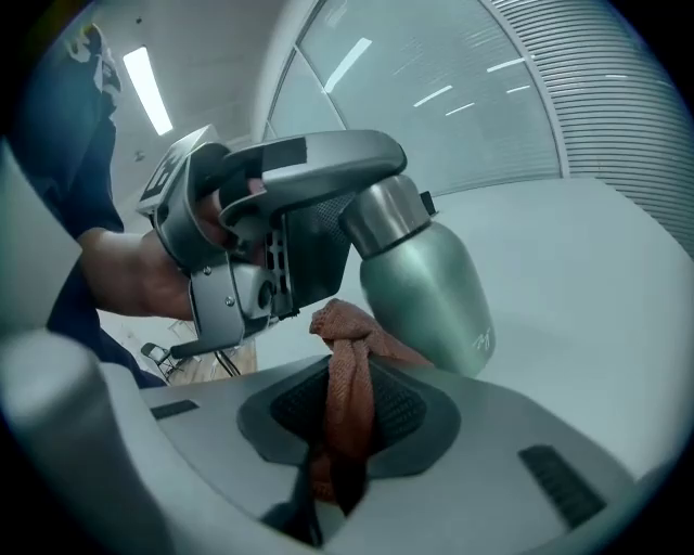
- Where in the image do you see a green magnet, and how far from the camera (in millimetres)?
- I can't see the green magnet here.
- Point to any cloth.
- (347, 381)
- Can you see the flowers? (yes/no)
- no
